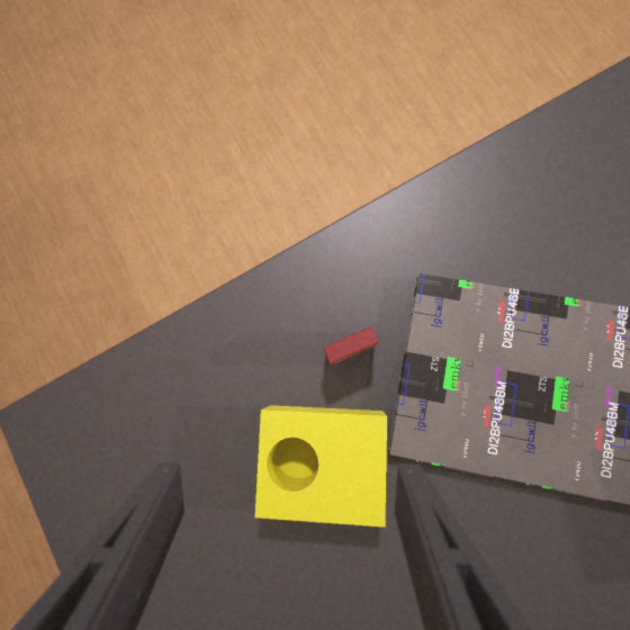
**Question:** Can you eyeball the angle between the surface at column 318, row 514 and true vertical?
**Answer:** 90°

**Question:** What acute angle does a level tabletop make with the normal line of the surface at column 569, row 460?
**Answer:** 90°

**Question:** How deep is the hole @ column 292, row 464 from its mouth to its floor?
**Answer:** 3.7 cm

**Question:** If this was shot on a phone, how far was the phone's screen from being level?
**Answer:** 9°

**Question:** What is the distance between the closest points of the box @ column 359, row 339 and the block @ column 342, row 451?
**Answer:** 3.6 cm

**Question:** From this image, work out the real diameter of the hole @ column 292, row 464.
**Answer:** 3.8 cm

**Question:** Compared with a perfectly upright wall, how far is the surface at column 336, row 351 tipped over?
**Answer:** 89°

